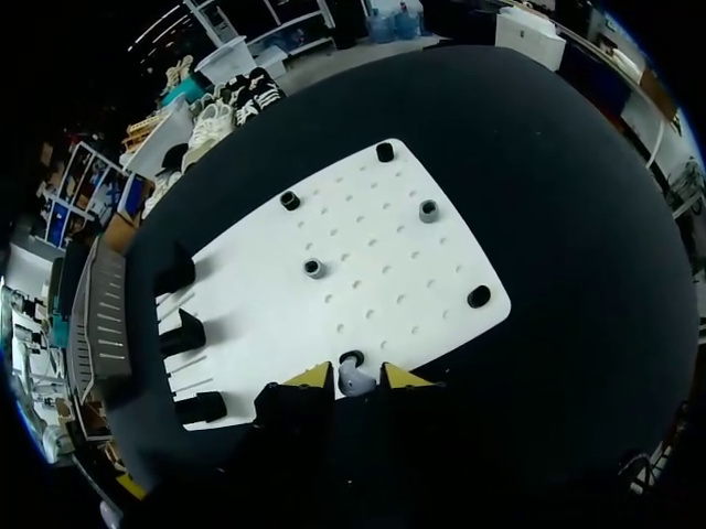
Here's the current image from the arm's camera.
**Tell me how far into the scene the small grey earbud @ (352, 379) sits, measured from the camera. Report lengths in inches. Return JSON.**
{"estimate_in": 3.7}

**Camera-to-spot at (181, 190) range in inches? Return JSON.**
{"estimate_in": 9.7}

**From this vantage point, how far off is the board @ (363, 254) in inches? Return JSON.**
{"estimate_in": 5.7}

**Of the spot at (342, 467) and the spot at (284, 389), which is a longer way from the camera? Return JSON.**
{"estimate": "spot at (342, 467)"}

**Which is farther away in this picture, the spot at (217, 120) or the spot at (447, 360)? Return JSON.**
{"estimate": "spot at (217, 120)"}

